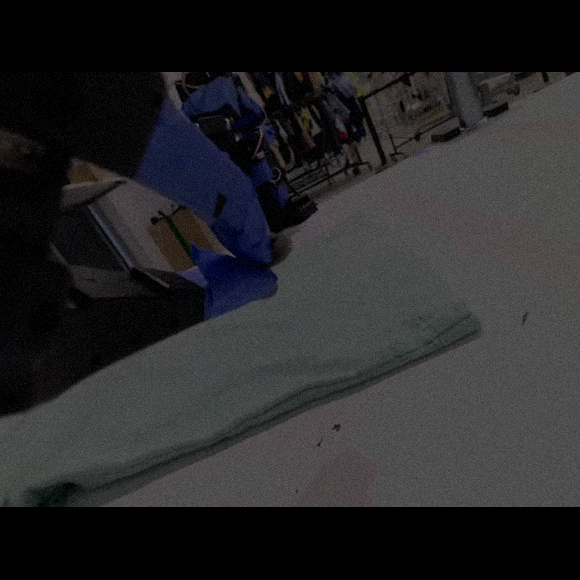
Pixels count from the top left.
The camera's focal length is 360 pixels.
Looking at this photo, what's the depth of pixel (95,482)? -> Roughly 30.1 cm from the viewpoint.
